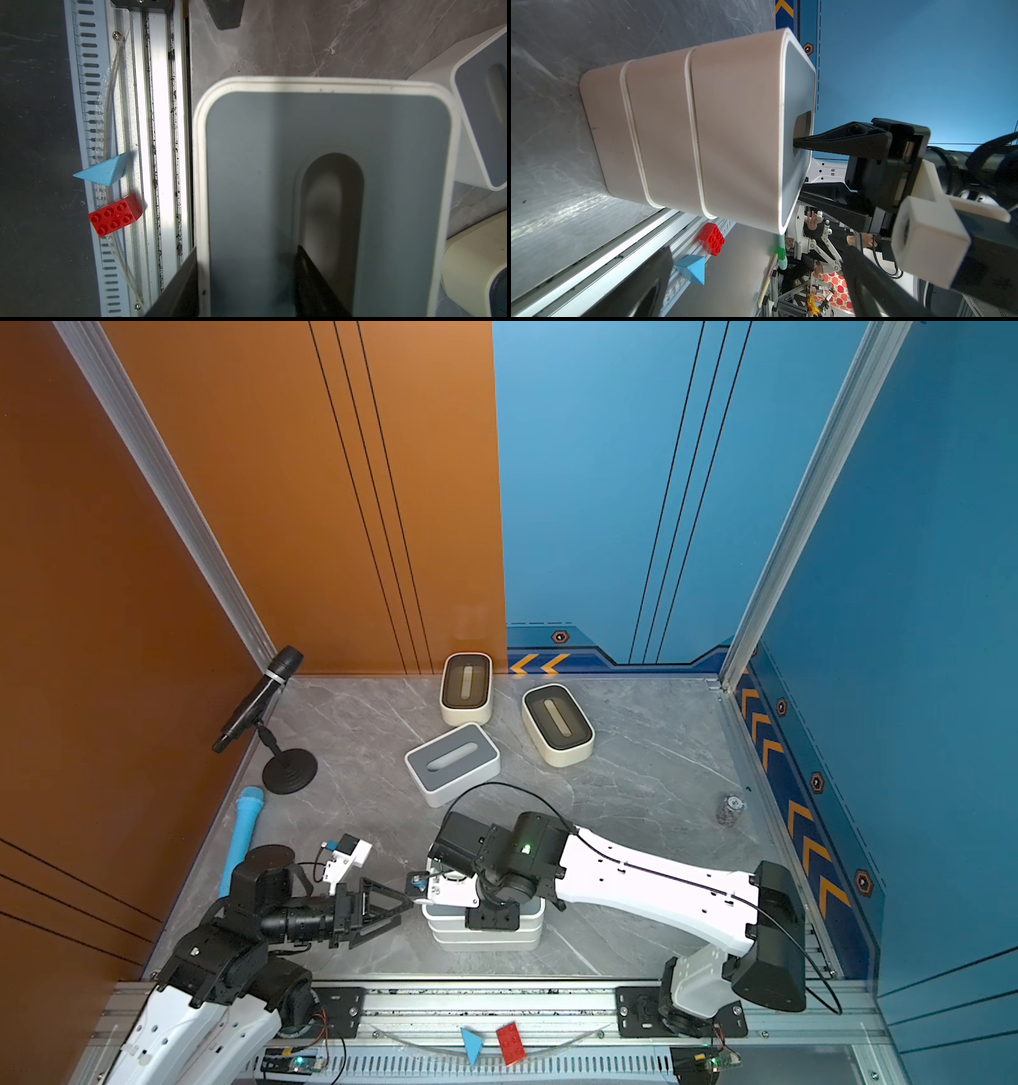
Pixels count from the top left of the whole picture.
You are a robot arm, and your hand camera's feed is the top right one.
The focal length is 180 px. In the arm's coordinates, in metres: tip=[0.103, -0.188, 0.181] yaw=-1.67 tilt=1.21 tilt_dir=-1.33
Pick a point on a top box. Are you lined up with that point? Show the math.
Top box: pixel (738, 132)
Where the gripper would land if lowered straight down: (578, 205)
Gap right in the picture ≈ 0.018 m
Gap up in the picture ≈ 0.061 m
Picture right, in the arm's axes = (cos(yaw), sin(yaw)) = (cos(-1.67), sin(-1.67)) = (-0.099, -0.995)
Picture up, in the arm's axes = (-sin(yaw), cos(yaw)) = (0.995, -0.099)
Move = gap right * picture right + gap up * picture up = 0.018 * (-0.099, -0.995) + 0.061 * (0.995, -0.099) = (0.059, -0.024) m
Target = tip + move = (0.103, -0.188) + (0.059, -0.024) = (0.162, -0.212) m
Distance to move = sqrt(0.059^2 + (-0.024)^2) = 0.064 m
Lined up (within 0.02 m)? 0.064 >= 0.02, so no
